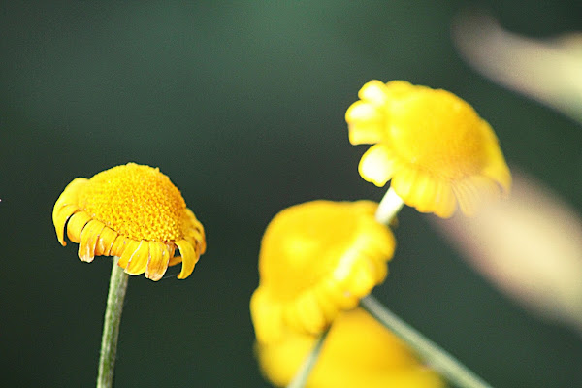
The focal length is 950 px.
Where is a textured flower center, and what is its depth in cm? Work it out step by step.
Position in the image: (135, 203)
Opposite edges: (85, 186), (180, 217)
Size in the image = √((180 - 85)² + (217 - 186)²) = 100 px
Real size ≈ 1.3 cm
Distance from the camera = focal length · real size / size in the image = 950 · 1.3 / 100 = 12.3 cm
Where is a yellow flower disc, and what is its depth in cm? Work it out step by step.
Position in the image: (427, 146)
Opposite edges: (355, 102), (506, 191)
Size in the image = √((506 - 355)² + (191 - 102)²) = 175 px
Real size ≈ 2.7 cm
Distance from the camera = focal length · real size / size in the image = 950 · 2.7 / 175 = 14.7 cm
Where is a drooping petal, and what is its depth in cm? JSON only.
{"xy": [365, 123], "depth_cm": 14.4}
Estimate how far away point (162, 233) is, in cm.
12.2
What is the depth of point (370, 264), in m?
0.140
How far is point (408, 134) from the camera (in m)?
0.142
